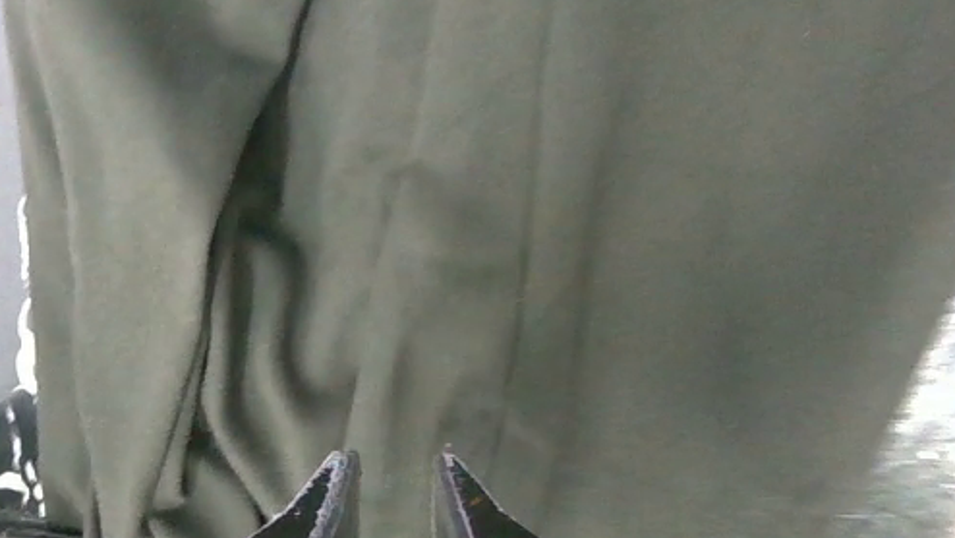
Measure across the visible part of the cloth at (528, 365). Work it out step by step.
Real span ≈ 21.3 cm
Endpoints: (37, 365), (911, 365)
Apparent span = 911 − 37 = 874 px
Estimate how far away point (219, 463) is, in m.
0.199
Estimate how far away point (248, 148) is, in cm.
17.7
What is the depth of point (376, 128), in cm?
16.4
